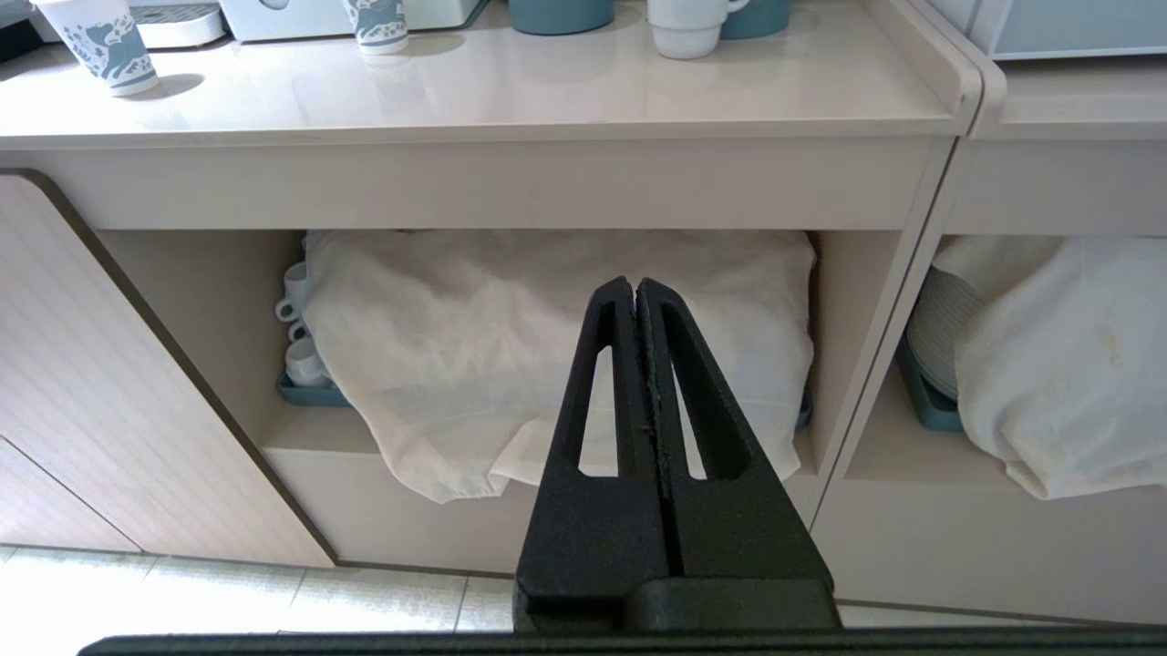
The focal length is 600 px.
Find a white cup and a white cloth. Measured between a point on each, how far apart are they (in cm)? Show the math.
White cup: at (305, 367), depth ~ 89.8 cm
White cloth: at (443, 315), depth ~ 81.5 cm
Gap across the image ~ 24.2 cm
Depth gap = 89.8 - 81.5 = 8.3 cm
Straight-line distance = sqrt(gap across the image**2 + depth gap**2) = sqrt(24.2**2 + 8.3**2) = 25.6 cm
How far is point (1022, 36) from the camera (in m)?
0.47
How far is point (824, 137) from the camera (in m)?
0.46
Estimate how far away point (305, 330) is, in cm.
94.4
